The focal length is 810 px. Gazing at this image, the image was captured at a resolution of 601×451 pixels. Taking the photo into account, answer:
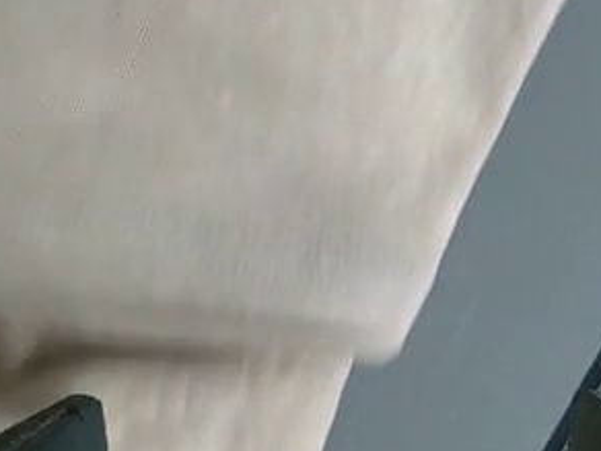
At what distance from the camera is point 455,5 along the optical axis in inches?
6.64

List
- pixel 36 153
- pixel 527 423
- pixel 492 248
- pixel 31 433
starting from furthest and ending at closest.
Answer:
pixel 527 423 → pixel 492 248 → pixel 36 153 → pixel 31 433

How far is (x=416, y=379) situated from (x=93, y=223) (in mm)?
121

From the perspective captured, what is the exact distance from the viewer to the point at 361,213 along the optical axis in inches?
7.05

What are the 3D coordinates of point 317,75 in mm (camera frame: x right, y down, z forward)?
(4, -30, 165)

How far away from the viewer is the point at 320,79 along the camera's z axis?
166 millimetres

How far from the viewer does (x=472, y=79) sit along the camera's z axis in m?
0.17

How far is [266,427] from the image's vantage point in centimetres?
18.9

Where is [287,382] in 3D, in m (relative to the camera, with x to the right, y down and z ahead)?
(-0.003, 0.037, 0.187)

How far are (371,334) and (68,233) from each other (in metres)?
0.07

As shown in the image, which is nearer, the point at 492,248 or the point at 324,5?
the point at 324,5

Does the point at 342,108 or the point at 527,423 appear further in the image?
the point at 527,423

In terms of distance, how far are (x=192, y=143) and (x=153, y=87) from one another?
0.01 meters

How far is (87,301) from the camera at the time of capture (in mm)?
167

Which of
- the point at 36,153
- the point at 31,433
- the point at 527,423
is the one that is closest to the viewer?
the point at 31,433

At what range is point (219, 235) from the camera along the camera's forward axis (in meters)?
0.17

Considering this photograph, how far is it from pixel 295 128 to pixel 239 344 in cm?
4.9

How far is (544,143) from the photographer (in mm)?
222

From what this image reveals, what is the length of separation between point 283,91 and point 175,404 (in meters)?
0.07

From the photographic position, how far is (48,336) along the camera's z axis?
0.546 feet

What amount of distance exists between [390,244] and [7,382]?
0.288ft

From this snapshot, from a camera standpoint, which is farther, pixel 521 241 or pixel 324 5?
pixel 521 241

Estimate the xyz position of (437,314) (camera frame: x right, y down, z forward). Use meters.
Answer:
(0.040, 0.026, 0.234)
